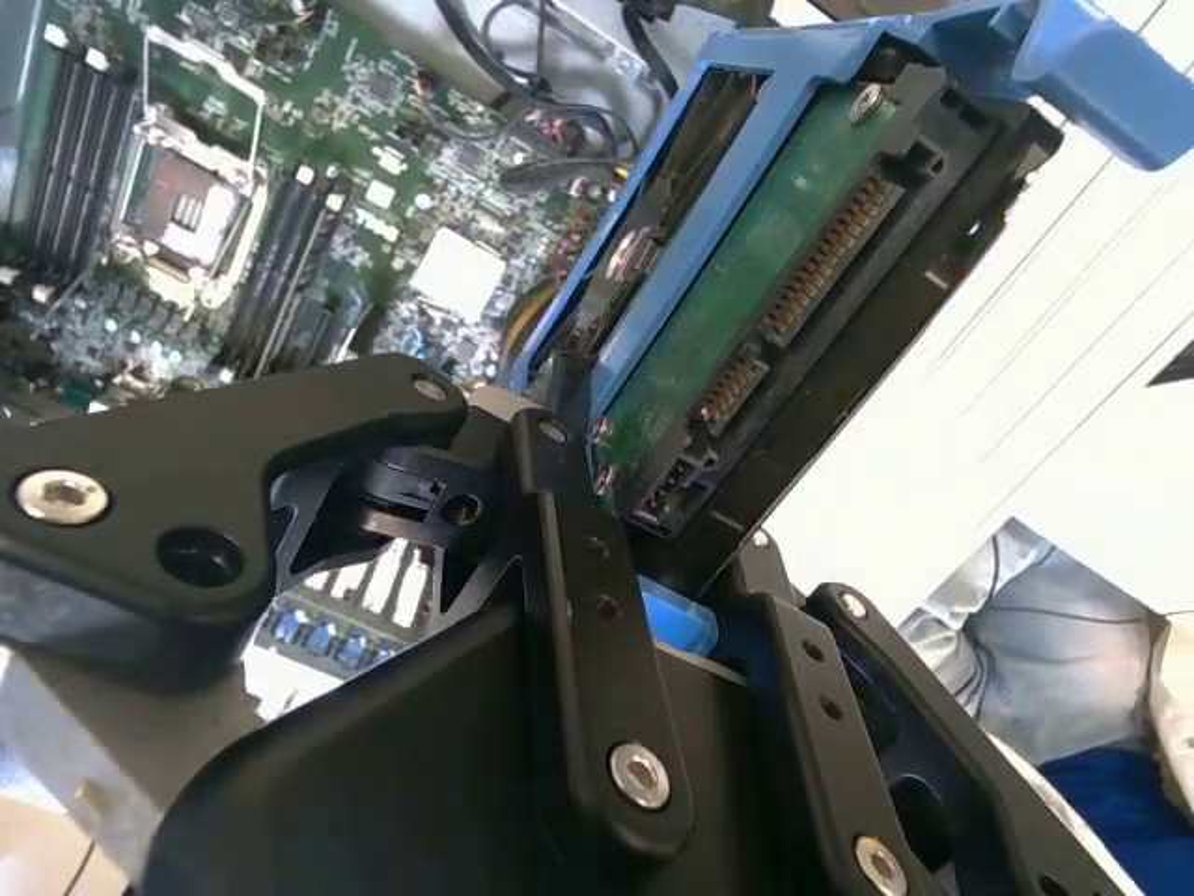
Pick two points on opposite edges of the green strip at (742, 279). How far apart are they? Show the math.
Physical size ≈ 6.2 cm
Edge pixels: (617, 467), (848, 121)
Size in the image = √((848 - 617)² + (467 - 121)²) = 416 px
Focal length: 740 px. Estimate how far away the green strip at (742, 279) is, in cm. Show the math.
Depth = focal length · physical size / size in the image = 740 · 6.2 / 416 = 11.0 cm
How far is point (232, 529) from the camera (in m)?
0.071
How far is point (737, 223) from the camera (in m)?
0.120
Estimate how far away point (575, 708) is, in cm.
6.9
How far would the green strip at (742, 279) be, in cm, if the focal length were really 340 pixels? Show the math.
Depth = focal length · physical size / size in the image = 340 · 6.2 / 416 = 5.1 cm
